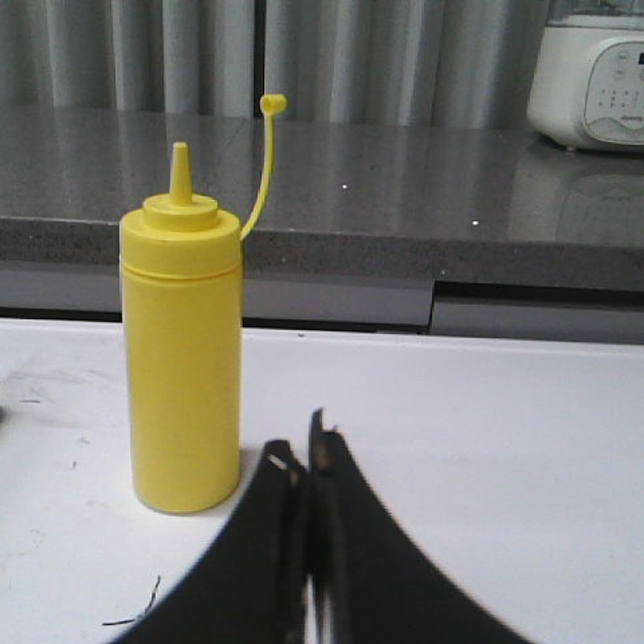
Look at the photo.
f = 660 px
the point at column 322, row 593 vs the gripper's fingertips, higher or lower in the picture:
lower
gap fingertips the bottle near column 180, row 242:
214 millimeters
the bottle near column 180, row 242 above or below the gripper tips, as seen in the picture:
above
